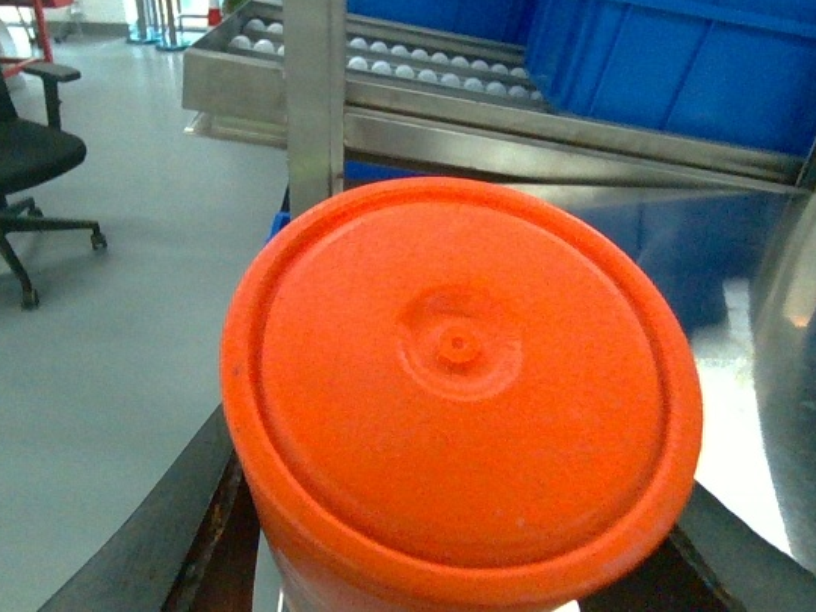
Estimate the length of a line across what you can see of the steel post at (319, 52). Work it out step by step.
Real size ≈ 6.4 cm
Endpoints: (284, 52), (345, 52)
Size in the image = 345 - 284 = 61 px
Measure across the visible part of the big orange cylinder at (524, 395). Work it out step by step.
Real size ≈ 5.1 cm
Endpoints: (221, 395), (700, 395)
Size in the image = 700 - 221 = 479 px
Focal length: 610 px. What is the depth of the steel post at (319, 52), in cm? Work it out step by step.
Distance = focal length * real size / size in the image = 610 * 6.4 / 61 = 64.0 cm
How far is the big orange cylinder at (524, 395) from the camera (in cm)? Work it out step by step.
Distance = focal length * real size / size in the image = 610 * 5.1 / 479 = 6.5 cm
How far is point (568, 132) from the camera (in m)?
0.744
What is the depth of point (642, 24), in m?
0.719
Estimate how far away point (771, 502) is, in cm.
33.4
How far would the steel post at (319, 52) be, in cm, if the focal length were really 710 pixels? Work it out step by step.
Distance = focal length * real size / size in the image = 710 * 6.4 / 61 = 74.5 cm
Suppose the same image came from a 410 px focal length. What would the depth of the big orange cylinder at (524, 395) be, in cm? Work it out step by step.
Distance = focal length * real size / size in the image = 410 * 5.1 / 479 = 4.4 cm
